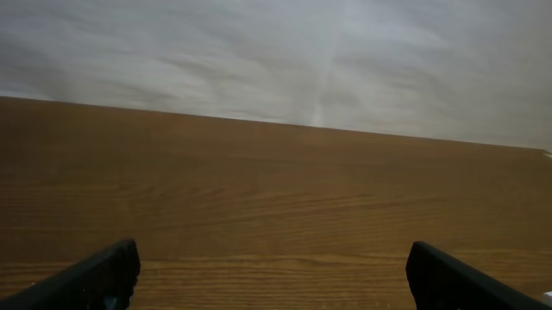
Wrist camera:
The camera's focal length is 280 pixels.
is the pale wall at (x=276, y=59) further away than 46 in from cam
(Y/N)
N
distance from the surface at (x=84, y=26) to the pale wall at (x=276, y=59), in inches?
approx. 14.2 in
Give the depth of the surface at (x=155, y=218) relative to the camera. Use inches.
approx. 13.3 in
Any idea how far the surface at (x=287, y=290) is from the surface at (x=185, y=45), in inches?
approx. 18.7 in
Find the depth of the surface at (x=287, y=290). Use inches.
approx. 11.2 in
Which one is closer up, the surface at (x=84, y=26) or the surface at (x=487, y=59)?
the surface at (x=84, y=26)
If you stretched a string from the surface at (x=155, y=218) straight to the surface at (x=119, y=81), how long would it be, in inches?
approx. 13.9 in
